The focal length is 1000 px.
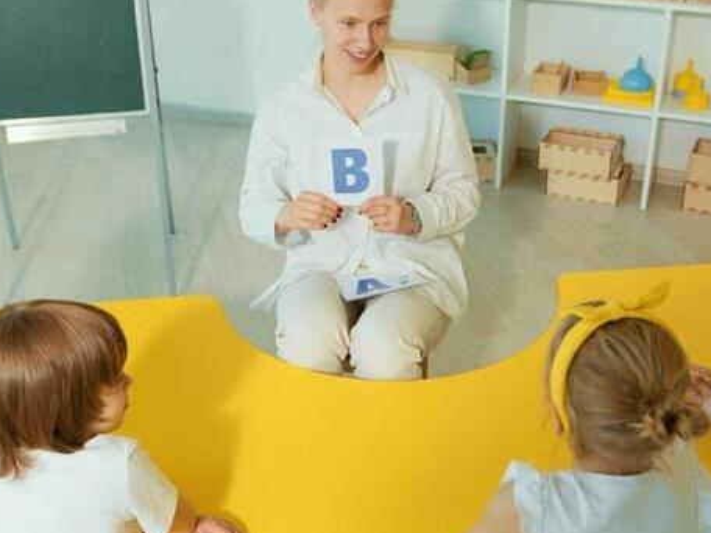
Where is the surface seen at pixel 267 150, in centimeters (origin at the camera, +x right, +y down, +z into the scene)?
(-20, -27, 231)

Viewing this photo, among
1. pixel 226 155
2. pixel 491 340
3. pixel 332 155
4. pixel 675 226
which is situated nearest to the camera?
pixel 332 155

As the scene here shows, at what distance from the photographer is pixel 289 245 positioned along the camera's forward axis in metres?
2.28

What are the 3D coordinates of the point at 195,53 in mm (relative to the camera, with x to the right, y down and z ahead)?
(-774, -1031, 4854)

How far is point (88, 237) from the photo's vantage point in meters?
3.86

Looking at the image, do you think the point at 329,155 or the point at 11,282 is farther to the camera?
the point at 11,282

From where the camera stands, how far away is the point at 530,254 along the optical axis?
12.1 ft

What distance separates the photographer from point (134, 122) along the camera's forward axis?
4.89 meters

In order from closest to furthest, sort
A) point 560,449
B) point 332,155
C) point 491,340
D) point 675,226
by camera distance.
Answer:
point 560,449
point 332,155
point 491,340
point 675,226

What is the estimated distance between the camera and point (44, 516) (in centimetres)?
137

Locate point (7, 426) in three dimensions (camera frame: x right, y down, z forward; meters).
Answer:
(-0.48, 0.22, 1.38)

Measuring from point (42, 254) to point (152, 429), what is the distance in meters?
2.23

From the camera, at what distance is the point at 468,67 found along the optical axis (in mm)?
4093

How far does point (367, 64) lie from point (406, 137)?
18cm

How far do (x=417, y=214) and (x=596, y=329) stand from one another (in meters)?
0.95

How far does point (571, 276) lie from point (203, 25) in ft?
10.5

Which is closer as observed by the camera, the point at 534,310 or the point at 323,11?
the point at 323,11

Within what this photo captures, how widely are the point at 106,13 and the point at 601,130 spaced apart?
2.22 metres

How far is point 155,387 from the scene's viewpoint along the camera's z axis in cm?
178

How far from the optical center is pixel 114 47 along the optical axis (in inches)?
121

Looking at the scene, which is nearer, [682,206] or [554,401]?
[554,401]

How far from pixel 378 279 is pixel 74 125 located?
1.38 m

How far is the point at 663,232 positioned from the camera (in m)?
3.84
